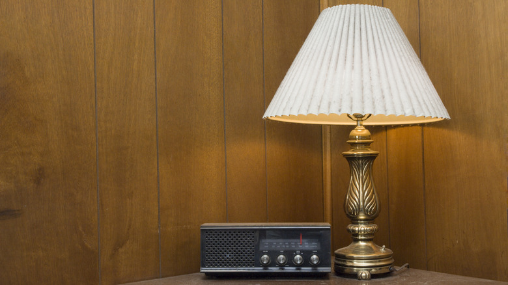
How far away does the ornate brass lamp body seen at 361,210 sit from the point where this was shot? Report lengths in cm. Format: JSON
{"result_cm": 173.6}
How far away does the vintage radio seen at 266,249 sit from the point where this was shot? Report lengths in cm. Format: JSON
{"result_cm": 168.8}
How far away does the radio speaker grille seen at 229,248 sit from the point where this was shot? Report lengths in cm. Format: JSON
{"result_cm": 169.3}
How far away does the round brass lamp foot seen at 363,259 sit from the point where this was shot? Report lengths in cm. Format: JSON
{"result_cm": 168.9}
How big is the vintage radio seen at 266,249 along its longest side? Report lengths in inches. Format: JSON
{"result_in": 10.8}
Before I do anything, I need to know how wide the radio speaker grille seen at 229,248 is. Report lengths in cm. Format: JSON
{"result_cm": 11.0}
